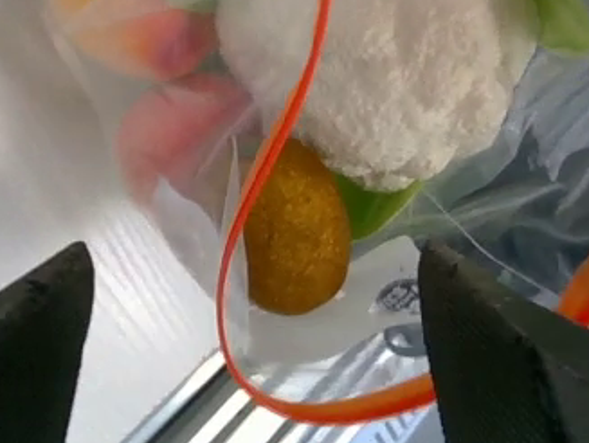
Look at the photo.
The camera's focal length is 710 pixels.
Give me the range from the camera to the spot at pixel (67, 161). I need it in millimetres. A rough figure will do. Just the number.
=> 324
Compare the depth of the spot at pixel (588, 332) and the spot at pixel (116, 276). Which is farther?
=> spot at pixel (116, 276)
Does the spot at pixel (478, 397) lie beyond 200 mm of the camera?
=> no
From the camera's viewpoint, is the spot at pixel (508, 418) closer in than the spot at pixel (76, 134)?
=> yes
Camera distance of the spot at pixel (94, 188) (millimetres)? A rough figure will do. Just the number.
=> 334
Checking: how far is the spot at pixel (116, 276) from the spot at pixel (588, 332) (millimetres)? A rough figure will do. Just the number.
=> 279
